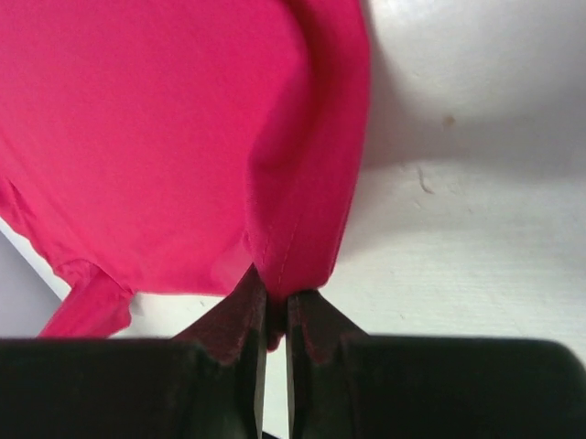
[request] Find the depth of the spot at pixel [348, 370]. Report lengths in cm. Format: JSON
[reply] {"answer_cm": 3.7}
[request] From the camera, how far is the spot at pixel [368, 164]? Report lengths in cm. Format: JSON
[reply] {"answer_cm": 16.1}
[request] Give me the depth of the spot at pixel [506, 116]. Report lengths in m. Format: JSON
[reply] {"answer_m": 0.123}
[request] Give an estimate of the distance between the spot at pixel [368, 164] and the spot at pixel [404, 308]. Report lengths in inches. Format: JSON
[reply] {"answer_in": 3.2}
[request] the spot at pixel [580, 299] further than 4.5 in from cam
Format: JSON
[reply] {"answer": true}
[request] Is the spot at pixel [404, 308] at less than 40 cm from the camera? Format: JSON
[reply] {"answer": true}
